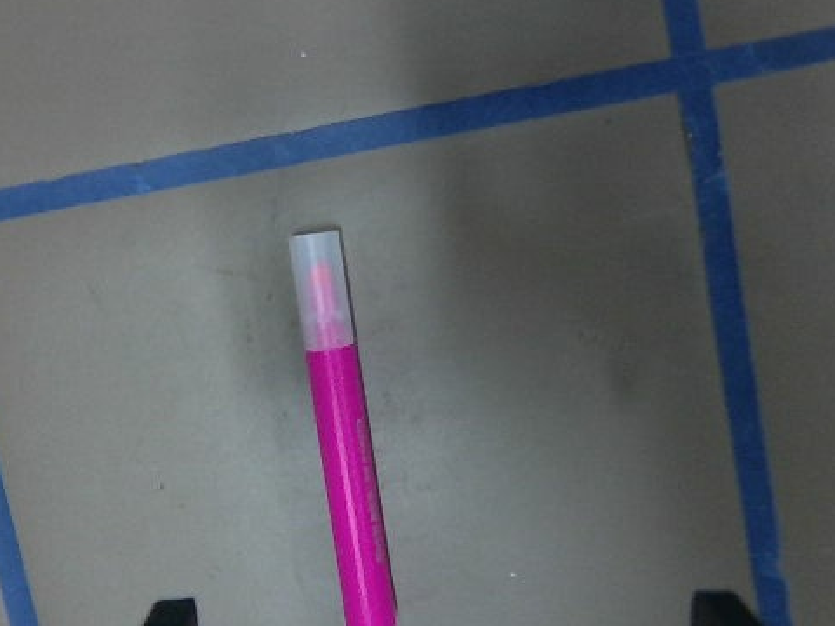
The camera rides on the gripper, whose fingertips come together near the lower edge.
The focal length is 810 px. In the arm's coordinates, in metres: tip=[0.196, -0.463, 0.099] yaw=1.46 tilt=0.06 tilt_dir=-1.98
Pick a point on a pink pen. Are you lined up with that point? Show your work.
Pink pen: at (315, 253)
Where the gripper would land: (434, 474)
Gap right in the image ≈ -0.034 m
Gap up in the image ≈ 0.072 m
Image right, in the arm's axes = (cos(yaw), sin(yaw)) = (cos(1.46), sin(1.46)) = (0.111, 0.994)
Image up, in the arm's axes = (-sin(yaw), cos(yaw)) = (-0.994, 0.111)
Move = gap right · image right + gap up · image up = -0.034 · (0.111, 0.994) + 0.072 · (-0.994, 0.111) = (-0.075, -0.026) m
New position = tip + move = (0.196, -0.463) + (-0.075, -0.026) = (0.121, -0.489) m
Distance to move = √((-0.075)² + (-0.026)²) = 0.079 m
Lined up (within 0.02 m)? 0.079 ≥ 0.02, so no
